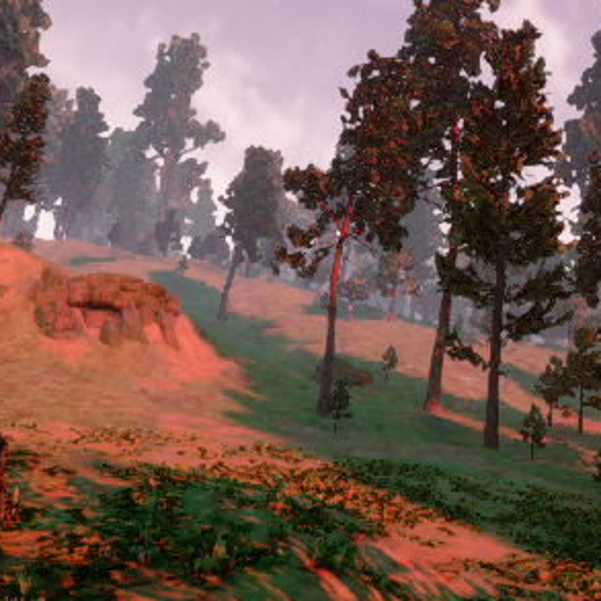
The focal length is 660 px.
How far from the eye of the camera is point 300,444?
132ft

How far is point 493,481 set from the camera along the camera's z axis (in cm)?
3593

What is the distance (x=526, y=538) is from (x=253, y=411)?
28.1 meters

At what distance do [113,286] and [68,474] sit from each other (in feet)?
139

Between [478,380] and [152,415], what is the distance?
4350 cm

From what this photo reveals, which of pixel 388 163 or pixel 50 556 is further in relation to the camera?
pixel 388 163

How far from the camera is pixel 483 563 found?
59.8ft

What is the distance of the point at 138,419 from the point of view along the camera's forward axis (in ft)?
133

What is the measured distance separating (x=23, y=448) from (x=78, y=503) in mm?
5158

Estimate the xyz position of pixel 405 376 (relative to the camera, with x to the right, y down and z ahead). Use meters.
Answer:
(11.57, 7.89, 70.43)

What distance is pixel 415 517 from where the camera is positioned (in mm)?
22743

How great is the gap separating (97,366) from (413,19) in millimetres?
41948

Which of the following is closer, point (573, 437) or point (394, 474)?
point (394, 474)

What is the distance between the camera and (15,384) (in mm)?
43689

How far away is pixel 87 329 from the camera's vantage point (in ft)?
185

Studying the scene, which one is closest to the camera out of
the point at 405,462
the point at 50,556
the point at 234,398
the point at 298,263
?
the point at 50,556

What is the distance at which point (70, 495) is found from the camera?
1620cm

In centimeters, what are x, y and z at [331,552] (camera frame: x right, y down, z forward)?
(66, 462, 1263)

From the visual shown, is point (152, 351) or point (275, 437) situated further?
point (152, 351)

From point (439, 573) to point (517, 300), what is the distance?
34.0 meters

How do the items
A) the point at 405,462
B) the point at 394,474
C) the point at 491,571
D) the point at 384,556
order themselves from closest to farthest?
the point at 384,556 < the point at 491,571 < the point at 394,474 < the point at 405,462

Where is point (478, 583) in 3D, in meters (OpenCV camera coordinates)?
(4.40, 6.77, 16.12)

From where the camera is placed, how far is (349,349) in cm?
7835
